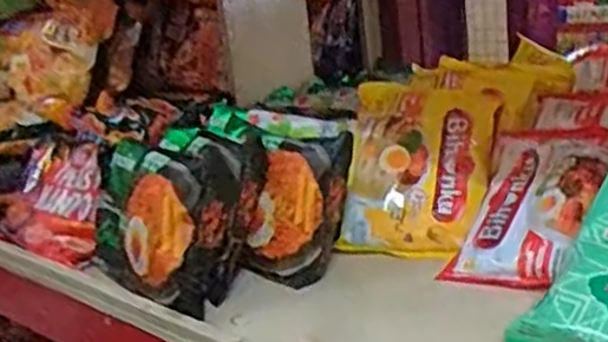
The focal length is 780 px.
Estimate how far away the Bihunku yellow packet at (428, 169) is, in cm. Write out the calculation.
Endpoints: (428, 86), (405, 256)
Actual span: about 12.8 cm
Span in pixels = sqrt((428 - 405)^2 + (256 - 86)^2) = 172 px
Depth = focal length * actual span / span in pixels = 780 * 12.8 / 172 = 58.0 cm
